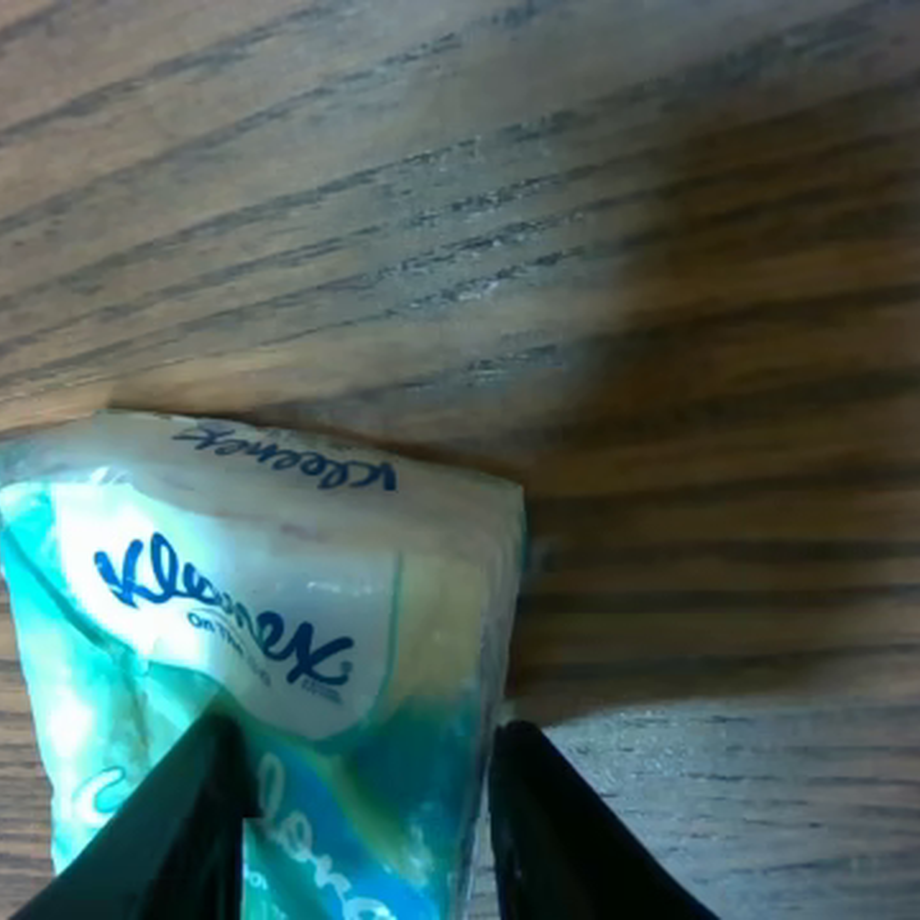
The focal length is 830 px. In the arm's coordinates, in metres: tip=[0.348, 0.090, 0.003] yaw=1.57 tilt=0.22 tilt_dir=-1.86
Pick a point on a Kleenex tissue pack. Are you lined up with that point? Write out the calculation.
Kleenex tissue pack: at (259, 573)
Where the gripper would land: (389, 759)
Offset right in the image ≈ -0.011 m
Offset up in the image ≈ 0.027 m
Image right, in the arm's axes = (cos(yaw), sin(yaw)) = (cos(1.57), sin(1.57)) = (0.001, 1.000)
Image up, in the arm's axes = (-sin(yaw), cos(yaw)) = (-1.000, 0.001)
Move = offset right × image right + offset up × image up = -0.011 × (0.001, 1.000) + 0.027 × (-1.000, 0.001) = (-0.027, -0.011) m
New position = tip + move = (0.348, 0.090) + (-0.027, -0.011) = (0.321, 0.079) m
Distance to move = √((-0.027)² + (-0.011)²) = 0.029 m
Lined up (within 0.02 m)? 0.029 ≥ 0.02, so no
